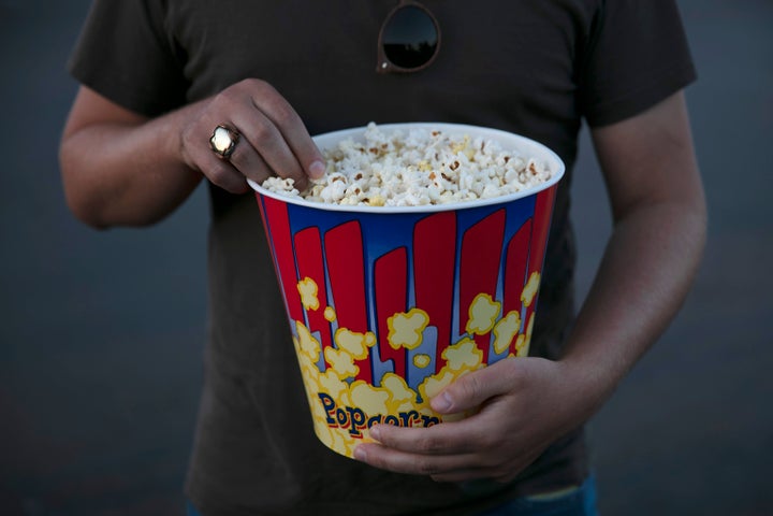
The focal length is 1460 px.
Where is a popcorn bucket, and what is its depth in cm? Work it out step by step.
Position in the image: (405, 291)
Endpoints: (302, 369), (563, 172)
Size in the image = √((563 − 302)² + (369 − 172)²) = 327 px
Physical size ≈ 23.4 cm
Distance = focal length × physical size / size in the image = 1460 × 23.4 / 327 = 104.5 cm
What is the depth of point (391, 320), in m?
1.043
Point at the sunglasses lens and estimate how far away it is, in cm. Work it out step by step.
Position in the image: (410, 38)
Endpoints: (407, 68), (411, 5)
Size in the image = √((411 − 407)² + (68 − 5)²) = 63 px
Physical size ≈ 4.9 cm
Distance = focal length × physical size / size in the image = 1460 × 4.9 / 63 = 113.6 cm
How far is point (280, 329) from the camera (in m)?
1.232
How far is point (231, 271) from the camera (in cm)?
125.0
